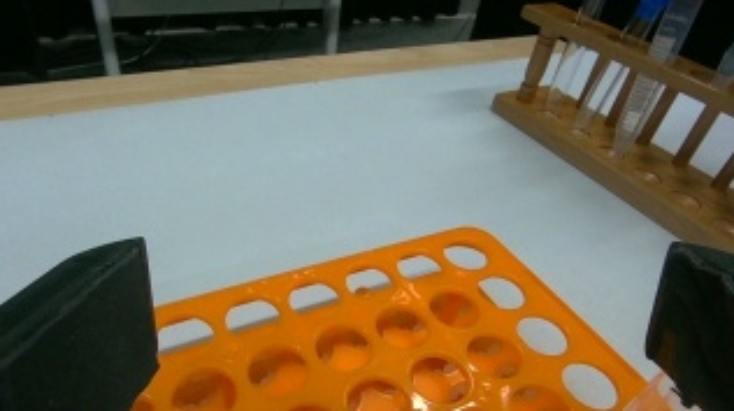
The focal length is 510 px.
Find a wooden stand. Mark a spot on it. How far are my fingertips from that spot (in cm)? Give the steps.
Where the fingertips would meet: pixel (396, 273), depth ~ 11.4 cm
Wooden stand: pixel (686, 198), depth ~ 32.8 cm
Forward = object depth - fingertip depth = 32.8 - 11.4 = 21.4 cm
Right of the fingertips ~ 20.9 cm
Down from the fingertips ~ -3.5 cm
Distance = sqrt(forward**2 + right**2 + down**2) = sqrt(21.4**2 + 20.9**2 + (-3.5)**2) = 30.1 cm
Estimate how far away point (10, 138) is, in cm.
31.4
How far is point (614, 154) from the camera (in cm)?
35.9
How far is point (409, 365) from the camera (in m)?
0.16
